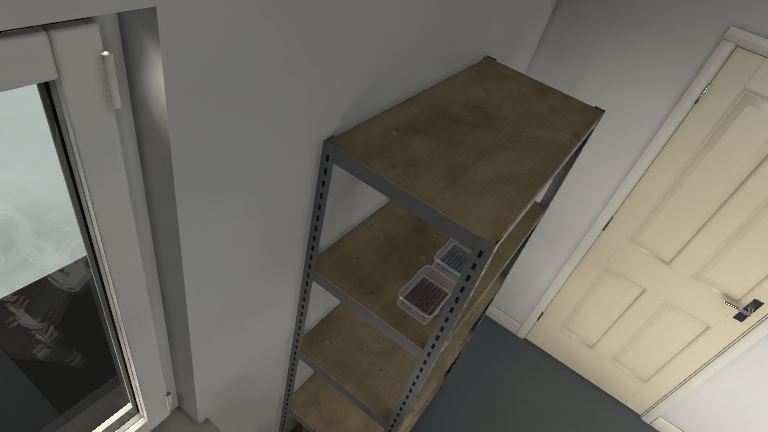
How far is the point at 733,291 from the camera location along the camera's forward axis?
220.5 centimetres

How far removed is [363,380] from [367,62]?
104.5cm

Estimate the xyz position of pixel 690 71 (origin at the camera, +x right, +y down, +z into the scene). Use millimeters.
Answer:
(1245, -587, 1906)

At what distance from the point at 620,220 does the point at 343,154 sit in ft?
6.008

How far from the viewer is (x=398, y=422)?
1.444 metres

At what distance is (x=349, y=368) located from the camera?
5.262 ft

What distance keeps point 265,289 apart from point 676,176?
6.232 ft

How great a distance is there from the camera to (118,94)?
659mm

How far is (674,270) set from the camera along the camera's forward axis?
7.593 ft

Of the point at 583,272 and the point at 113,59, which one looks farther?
the point at 583,272

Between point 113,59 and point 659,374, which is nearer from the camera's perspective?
point 113,59

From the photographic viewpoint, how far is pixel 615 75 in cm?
206.9

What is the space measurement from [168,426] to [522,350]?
2270 mm

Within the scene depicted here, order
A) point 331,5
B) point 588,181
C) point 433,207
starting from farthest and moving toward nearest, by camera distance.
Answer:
1. point 588,181
2. point 433,207
3. point 331,5

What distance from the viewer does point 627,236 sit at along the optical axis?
93.49 inches

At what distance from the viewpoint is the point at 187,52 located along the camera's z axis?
2.130 ft

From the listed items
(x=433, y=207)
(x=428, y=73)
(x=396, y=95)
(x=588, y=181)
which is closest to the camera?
(x=433, y=207)

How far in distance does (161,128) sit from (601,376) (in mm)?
2944

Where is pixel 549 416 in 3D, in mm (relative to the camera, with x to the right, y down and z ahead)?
(953, 1154, 2701)

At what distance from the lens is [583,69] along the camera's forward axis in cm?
213.3

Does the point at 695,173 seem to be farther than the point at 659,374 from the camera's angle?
No

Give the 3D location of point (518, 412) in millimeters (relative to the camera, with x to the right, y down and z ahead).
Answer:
(767, 1121, 2677)

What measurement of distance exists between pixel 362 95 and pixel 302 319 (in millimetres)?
755
